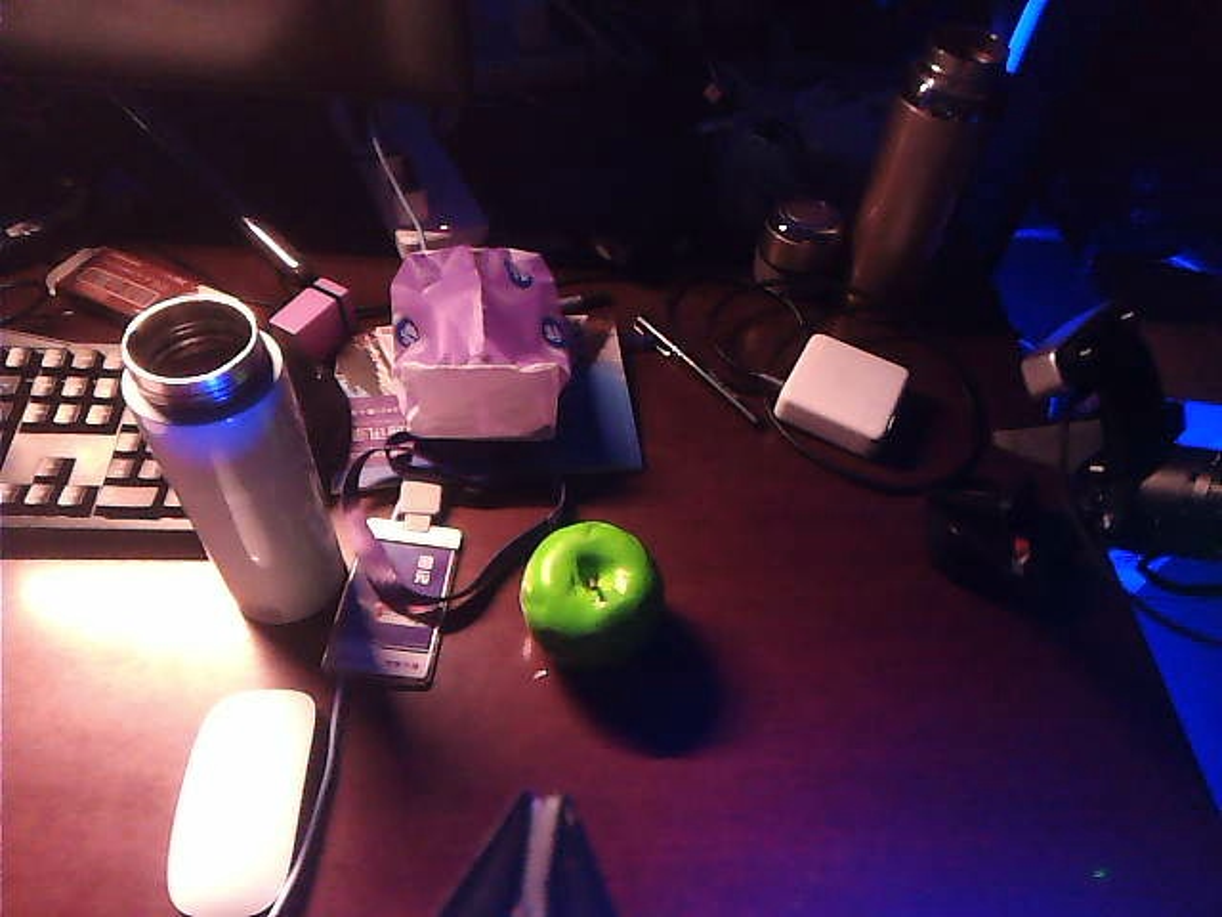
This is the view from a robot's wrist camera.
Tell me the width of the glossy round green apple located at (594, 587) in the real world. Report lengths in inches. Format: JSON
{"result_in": 3.0}
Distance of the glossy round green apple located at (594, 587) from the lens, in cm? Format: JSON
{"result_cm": 47.2}
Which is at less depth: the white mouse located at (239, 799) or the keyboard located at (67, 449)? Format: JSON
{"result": "white mouse"}
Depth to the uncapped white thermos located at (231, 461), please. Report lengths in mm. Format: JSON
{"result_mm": 397}
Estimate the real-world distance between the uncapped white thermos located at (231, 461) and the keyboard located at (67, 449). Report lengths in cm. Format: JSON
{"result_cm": 22.5}
